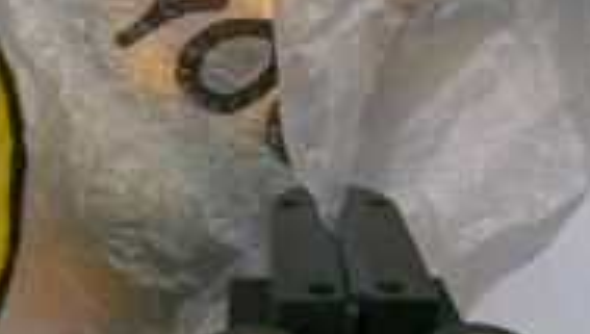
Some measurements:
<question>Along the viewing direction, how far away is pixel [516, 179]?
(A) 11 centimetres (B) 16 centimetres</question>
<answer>B</answer>
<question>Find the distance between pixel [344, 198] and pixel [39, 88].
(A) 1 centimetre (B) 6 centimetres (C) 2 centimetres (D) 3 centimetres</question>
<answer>B</answer>
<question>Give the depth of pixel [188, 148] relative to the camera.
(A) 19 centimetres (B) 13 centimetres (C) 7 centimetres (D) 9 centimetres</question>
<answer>B</answer>
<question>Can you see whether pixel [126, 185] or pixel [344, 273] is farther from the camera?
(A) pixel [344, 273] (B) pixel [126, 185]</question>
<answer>B</answer>
